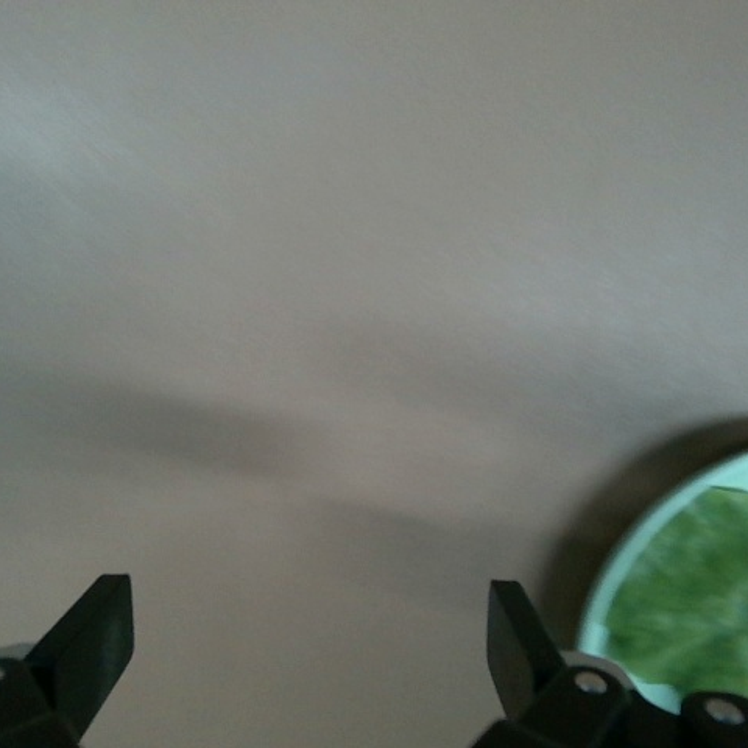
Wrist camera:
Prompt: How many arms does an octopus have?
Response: An octopus has eight arms.

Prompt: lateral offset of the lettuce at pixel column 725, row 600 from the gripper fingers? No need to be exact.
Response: Right 169 mm.

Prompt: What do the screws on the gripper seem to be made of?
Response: Shiny metal

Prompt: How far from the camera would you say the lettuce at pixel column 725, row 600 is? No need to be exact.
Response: 252 mm.

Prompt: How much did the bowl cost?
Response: I can't tell the bowl's price from a photo.

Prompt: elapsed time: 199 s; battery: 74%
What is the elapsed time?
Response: The elapsed time is 199 s.

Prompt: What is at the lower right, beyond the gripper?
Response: It's a pale, round dish with something green and leafy-looking in it.

